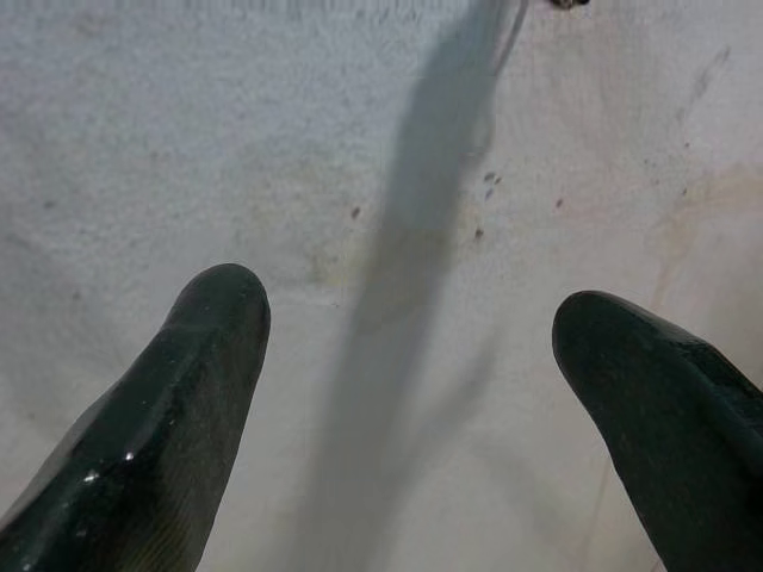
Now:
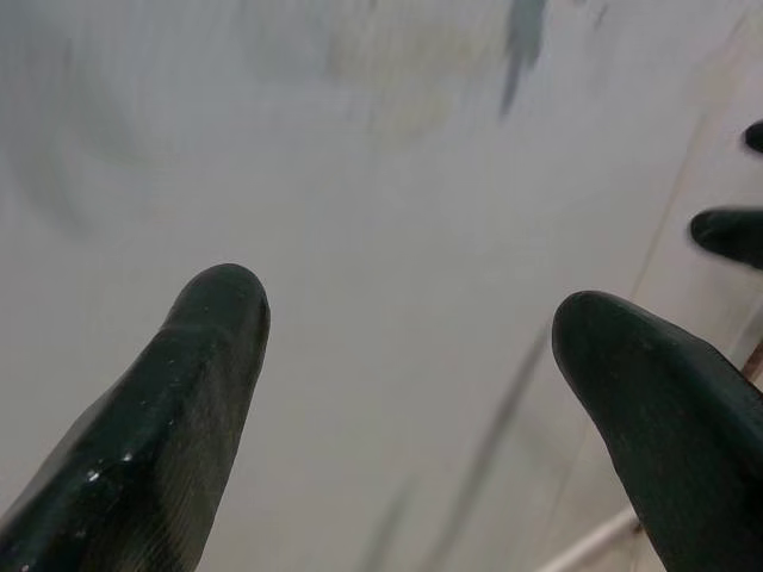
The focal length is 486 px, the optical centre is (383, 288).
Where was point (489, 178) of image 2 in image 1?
[464, 342]
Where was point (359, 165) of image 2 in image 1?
[339, 348]
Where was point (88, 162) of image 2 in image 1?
[84, 378]
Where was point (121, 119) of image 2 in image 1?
[117, 339]
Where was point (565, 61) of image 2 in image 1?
[527, 239]
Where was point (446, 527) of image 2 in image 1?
out of view
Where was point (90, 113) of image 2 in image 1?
[89, 338]
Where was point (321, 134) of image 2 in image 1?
[303, 327]
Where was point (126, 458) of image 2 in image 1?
on the gripper
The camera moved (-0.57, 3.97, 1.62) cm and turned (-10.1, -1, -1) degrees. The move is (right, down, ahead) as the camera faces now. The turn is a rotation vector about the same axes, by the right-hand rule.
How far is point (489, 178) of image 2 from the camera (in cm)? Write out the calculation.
Match in image 1: (464, 342)
Lens distortion: small
Corrected for the turn = (464, 342) rotated by (10.1, 1, 1) degrees = (472, 258)
Parallax in y = 258 − 178 = 80 px
Pixels from centre = 258 − 288 = -30 px
Depth = (focal length × move down − pixels from centre × move ahead) ÷ parallax = (486 × 3.97 − (-30) × 1.62) ÷ 80 = (1929.42 − (-48.6)) ÷ 80 = 1978.02 ÷ 80 = 24.7 cm
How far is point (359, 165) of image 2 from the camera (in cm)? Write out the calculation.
Match in image 1: (339, 348)
Lens distortion: small
Corrected for the turn = (339, 348) rotated by (10.1, 1, 1) degrees = (348, 261)
Parallax in y = 261 − 165 = 96 px
Pixels from centre = 261 − 288 = -27 px
Depth = (focal length × move down − pixels from centre × move ahead) ÷ parallax = (486 × 3.97 − (-27) × 1.62) ÷ 96 = (1929.42 − (-43.74)) ÷ 96 = 1973.16 ÷ 96 = 20.6 cm
